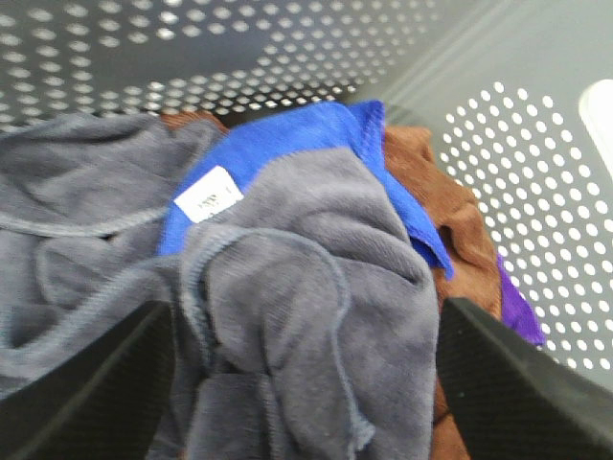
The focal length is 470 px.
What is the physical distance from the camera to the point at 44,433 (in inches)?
2.55

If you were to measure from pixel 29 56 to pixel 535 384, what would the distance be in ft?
0.571

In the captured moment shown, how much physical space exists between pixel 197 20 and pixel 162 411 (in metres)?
0.135

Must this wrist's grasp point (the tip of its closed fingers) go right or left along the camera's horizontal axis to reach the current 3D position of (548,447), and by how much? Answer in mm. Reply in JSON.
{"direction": "right", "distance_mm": 37}

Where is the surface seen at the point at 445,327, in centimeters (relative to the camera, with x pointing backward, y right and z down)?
(-11.5, 3.4, 2.9)

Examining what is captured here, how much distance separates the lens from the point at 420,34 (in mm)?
250

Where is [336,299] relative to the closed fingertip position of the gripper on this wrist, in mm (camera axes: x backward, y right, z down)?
(-46, 11, 0)

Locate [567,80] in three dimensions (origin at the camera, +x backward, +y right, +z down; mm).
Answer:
(-238, 131, -64)

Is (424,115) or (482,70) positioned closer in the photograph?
(482,70)

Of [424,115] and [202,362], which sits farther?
[424,115]

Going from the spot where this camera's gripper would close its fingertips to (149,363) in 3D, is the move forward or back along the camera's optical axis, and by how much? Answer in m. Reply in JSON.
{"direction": "back", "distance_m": 0.018}

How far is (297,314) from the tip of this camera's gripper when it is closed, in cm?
6.2

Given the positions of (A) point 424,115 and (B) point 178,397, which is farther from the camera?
(A) point 424,115

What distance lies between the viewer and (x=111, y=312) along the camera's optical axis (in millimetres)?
158

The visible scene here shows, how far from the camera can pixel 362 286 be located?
201mm

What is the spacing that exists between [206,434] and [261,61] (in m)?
0.161

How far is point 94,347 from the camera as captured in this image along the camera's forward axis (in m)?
0.092

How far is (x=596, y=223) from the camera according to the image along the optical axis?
9.80 inches

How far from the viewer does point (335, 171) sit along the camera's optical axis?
8.36 inches

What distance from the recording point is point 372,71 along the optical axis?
0.276m

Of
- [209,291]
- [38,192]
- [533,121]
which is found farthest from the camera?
[533,121]

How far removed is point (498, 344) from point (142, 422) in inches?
2.92

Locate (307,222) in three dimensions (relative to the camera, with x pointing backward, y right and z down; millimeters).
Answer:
(-203, 1, 6)

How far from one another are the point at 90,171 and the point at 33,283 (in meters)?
0.051

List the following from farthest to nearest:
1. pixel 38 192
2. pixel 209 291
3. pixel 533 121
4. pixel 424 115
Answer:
pixel 424 115, pixel 533 121, pixel 38 192, pixel 209 291

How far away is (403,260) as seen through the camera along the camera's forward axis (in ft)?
0.661

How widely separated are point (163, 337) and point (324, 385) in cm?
5.8
